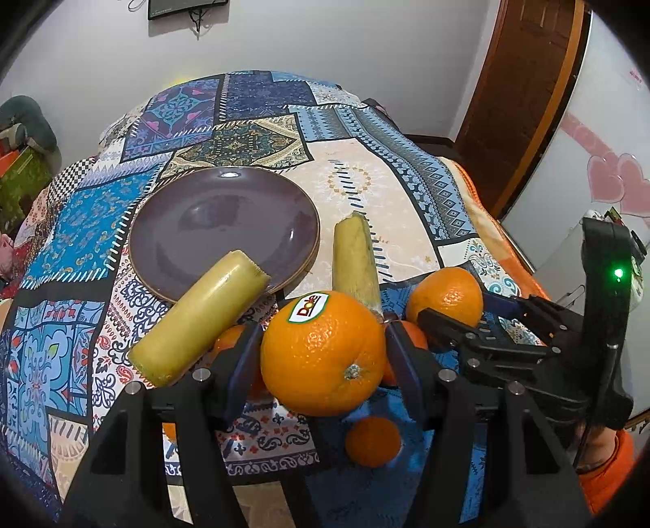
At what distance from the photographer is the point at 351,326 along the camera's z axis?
0.335 ft

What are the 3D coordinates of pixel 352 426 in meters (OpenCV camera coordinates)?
(0.016, 0.102, 0.131)

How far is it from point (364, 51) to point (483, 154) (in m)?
1.20

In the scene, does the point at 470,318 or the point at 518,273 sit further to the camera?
the point at 518,273

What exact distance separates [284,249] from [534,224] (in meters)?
1.28

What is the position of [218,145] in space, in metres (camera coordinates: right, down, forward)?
(-0.188, -0.203, 0.373)

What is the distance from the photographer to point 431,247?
0.25m

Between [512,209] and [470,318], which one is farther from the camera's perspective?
[512,209]

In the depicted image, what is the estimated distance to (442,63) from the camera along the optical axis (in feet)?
4.11

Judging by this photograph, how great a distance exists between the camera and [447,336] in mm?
140

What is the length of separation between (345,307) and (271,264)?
0.13m

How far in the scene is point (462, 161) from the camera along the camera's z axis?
180.4cm

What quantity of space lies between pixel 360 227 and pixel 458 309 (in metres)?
0.11

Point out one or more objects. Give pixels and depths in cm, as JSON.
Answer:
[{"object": "Dole sticker", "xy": [308, 308], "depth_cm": 10.7}, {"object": "empty purple plate", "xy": [224, 228], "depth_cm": 24.0}, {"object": "small orange", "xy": [373, 441], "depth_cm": 11.5}]

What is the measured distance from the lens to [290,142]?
39.9cm

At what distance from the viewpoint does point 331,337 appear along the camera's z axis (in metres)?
0.10

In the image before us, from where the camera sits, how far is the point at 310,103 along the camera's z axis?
470 millimetres

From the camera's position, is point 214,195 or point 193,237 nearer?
point 193,237
